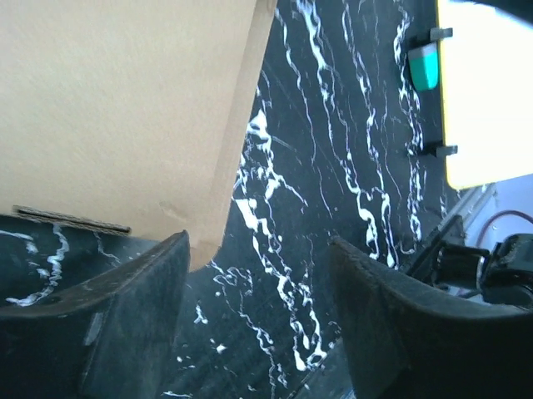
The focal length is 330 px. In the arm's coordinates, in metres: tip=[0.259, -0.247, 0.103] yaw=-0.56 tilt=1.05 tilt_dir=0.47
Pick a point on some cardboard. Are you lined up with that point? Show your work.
Cardboard: at (127, 95)
Spot straight below the gripper: (195, 231)
Error right in the picture ~ -0.040 m
Error up in the picture ~ 0.071 m
Picture right, in the arm's axes = (cos(yaw), sin(yaw)) = (cos(-0.56), sin(-0.56)) = (0.847, -0.531)
Picture up, in the arm's axes = (-sin(yaw), cos(yaw)) = (0.531, 0.847)
Move = error right * picture right + error up * picture up = -0.040 * (0.847, -0.531) + 0.071 * (0.531, 0.847) = (0.004, 0.081) m
Goal = tip + move = (0.259, -0.247) + (0.004, 0.081) = (0.263, -0.166) m
Distance to move = sqrt(0.004**2 + 0.081**2) = 0.081 m
Lined up (within 0.02 m)? 0.081 >= 0.02, so no
